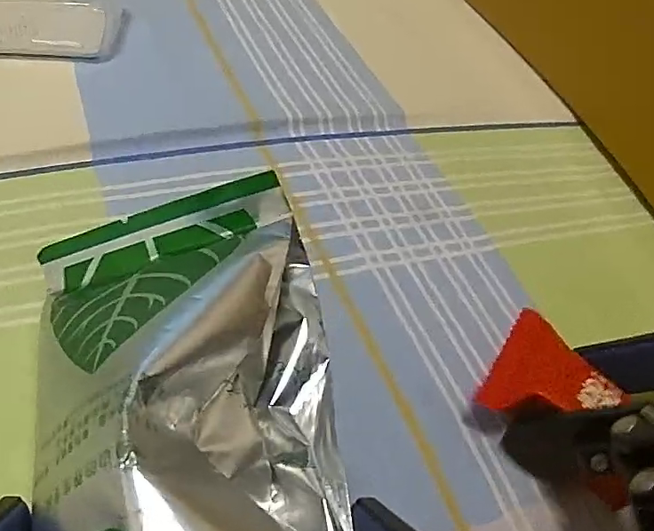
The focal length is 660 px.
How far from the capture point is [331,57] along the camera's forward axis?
0.335 meters

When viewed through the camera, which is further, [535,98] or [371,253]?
[535,98]

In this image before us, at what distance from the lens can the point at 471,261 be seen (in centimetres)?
25.6

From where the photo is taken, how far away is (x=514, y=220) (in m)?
0.281

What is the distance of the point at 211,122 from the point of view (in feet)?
0.904

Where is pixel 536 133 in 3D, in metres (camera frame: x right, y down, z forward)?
(0.112, -0.071, 0.337)

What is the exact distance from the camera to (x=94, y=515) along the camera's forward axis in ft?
0.364

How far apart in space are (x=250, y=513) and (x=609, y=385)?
0.127 meters

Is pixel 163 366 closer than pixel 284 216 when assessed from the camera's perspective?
Yes

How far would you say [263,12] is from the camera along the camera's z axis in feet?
1.157

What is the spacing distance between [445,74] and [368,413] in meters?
0.222

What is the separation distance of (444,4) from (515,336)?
28.9cm

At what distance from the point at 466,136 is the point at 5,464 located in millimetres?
249

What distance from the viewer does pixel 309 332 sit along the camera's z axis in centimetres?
15.0

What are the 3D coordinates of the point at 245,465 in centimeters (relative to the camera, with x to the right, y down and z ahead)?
(-1.5, 3.9, 12.6)

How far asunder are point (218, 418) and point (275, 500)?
20 millimetres

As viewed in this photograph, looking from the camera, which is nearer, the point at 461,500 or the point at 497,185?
the point at 461,500

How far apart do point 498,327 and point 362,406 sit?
0.067 metres

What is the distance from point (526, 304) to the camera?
24.9 cm

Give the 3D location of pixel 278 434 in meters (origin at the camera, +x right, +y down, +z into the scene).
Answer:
(-0.010, 0.035, 0.135)

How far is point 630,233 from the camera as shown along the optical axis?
30.1 centimetres

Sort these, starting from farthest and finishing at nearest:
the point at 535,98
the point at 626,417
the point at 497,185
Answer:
the point at 535,98
the point at 497,185
the point at 626,417

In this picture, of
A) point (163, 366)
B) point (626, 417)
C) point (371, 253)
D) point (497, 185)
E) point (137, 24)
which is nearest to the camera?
point (163, 366)
